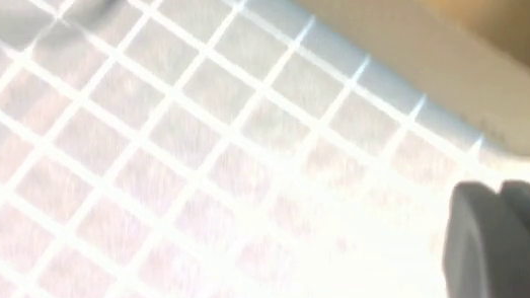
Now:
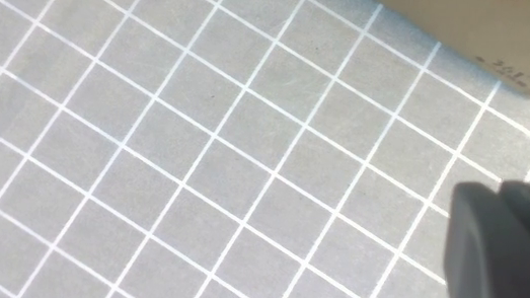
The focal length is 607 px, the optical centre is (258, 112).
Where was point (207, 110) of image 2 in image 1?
[190, 154]
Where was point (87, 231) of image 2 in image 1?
[61, 274]
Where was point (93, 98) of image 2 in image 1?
[76, 137]
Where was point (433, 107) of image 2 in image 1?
[416, 160]
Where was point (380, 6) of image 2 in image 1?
[368, 58]
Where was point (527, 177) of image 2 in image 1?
hidden
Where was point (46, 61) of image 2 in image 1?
[29, 98]
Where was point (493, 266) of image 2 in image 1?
on the gripper
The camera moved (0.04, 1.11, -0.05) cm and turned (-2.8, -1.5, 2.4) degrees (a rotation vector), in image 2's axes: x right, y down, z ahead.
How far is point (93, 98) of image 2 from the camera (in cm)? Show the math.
Match in image 1: (76, 137)
Lens distortion: small
Without the rotation = (76, 137) rotated by (2.8, 1.5, -2.4) degrees = (94, 114)
Disparity in y = 114 − 98 = 16 px
Pixels from centre = 114 − 112 = 2 px
Depth = (focal length × move down − pixels from centre × move ahead) / disparity = (607 × 1.11 − 2 × (-0.05)) / 16 = (673.77 − (-0.1)) / 16 = 673.87 / 16 = 42.1 cm
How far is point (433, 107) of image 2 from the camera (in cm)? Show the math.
Match in image 1: (416, 160)
Lens distortion: small
Without the rotation = (416, 160) rotated by (2.8, 1.5, -2.4) degrees = (434, 123)
Disparity in y = 123 − 107 = 16 px
Pixels from centre = 123 − 112 = 11 px
Depth = (focal length × move down − pixels from centre × move ahead) / disparity = (607 × 1.11 − 11 × (-0.05)) / 16 = (673.77 − (-0.55)) / 16 = 674.32 / 16 = 42.1 cm
